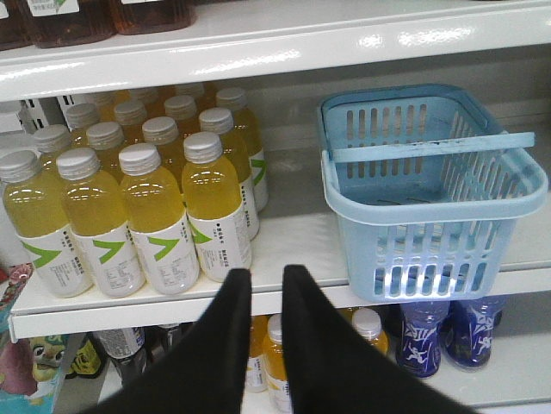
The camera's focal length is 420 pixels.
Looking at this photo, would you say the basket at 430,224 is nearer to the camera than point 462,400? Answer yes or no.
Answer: Yes
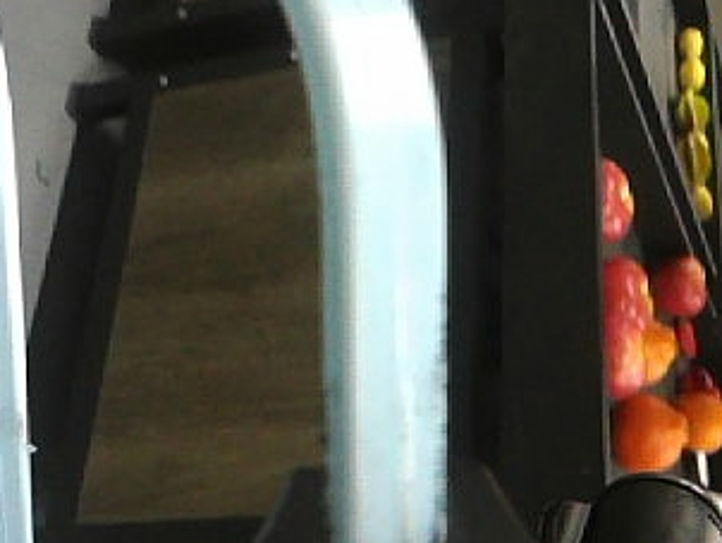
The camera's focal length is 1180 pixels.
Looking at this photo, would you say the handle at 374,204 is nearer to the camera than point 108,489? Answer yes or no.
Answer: Yes
